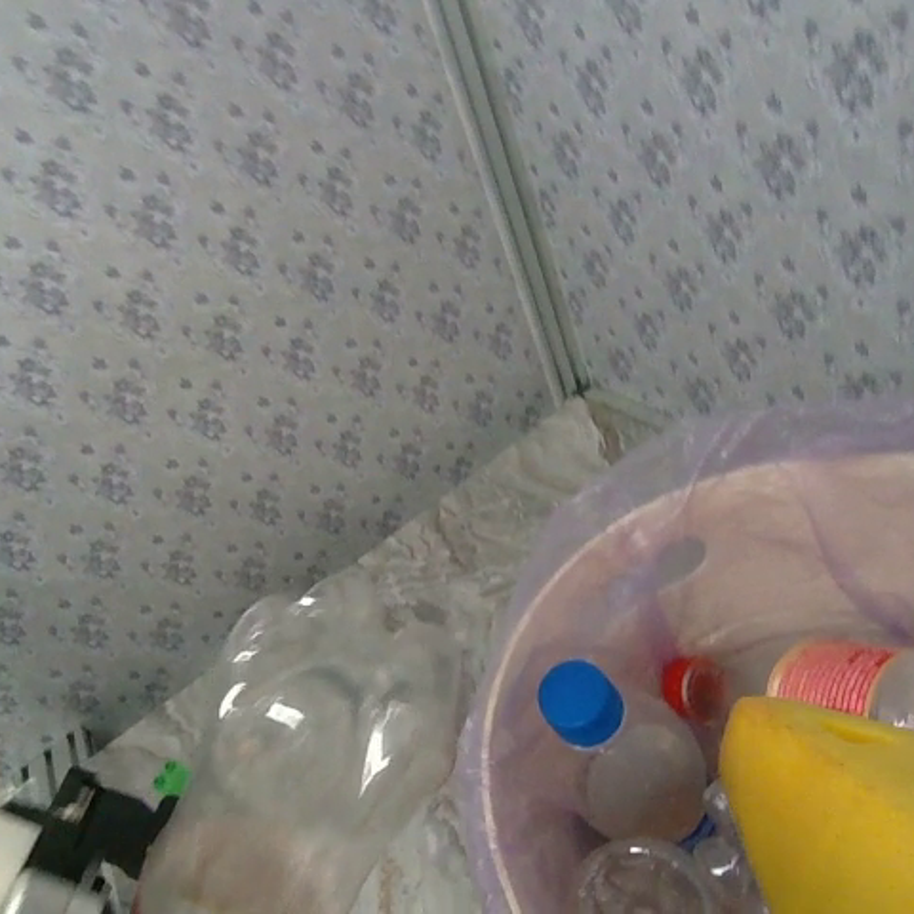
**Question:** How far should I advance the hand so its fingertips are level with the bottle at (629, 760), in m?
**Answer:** About 0.149 meters along the axis.

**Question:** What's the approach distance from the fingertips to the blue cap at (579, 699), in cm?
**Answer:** Around 15.4 centimeters forward.

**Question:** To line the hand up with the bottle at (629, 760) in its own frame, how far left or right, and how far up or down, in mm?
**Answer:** The sideways and vertical offset from the gripper's axis to the bottle at (629, 760) is 112 millimeters right and 167 millimeters down.

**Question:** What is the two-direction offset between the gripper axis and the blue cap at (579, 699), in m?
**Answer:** Move the gripper 0.090 meters right and 0.139 meters down.

